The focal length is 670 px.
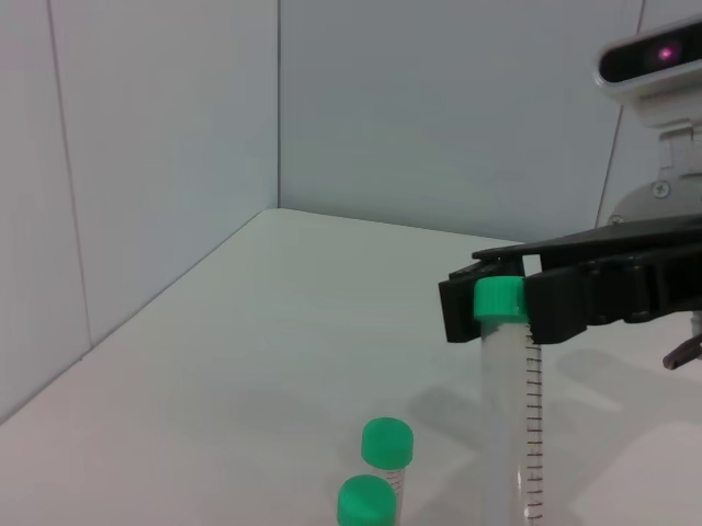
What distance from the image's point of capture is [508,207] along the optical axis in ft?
2.549

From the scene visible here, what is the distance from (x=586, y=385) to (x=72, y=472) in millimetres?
372

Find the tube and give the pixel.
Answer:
(507, 384)

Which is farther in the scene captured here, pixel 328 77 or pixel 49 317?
pixel 328 77

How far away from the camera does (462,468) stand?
429mm

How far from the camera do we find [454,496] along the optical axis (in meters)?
0.405

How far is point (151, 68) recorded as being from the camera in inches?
21.01

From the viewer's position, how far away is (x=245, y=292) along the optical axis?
2.053ft

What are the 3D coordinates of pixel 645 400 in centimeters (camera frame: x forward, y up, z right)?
(51.0, -10.2, 22.8)

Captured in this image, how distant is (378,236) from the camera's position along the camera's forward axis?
77.2 cm

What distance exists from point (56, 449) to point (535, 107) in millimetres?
567

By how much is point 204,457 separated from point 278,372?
0.104 metres

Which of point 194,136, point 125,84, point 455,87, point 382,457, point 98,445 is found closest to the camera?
point 382,457

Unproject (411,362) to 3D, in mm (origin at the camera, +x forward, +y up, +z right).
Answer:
(536, -77, 55)

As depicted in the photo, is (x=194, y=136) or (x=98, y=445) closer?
(x=98, y=445)

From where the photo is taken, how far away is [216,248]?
27.92 inches

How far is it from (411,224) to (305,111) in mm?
186

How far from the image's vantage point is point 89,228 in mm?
496
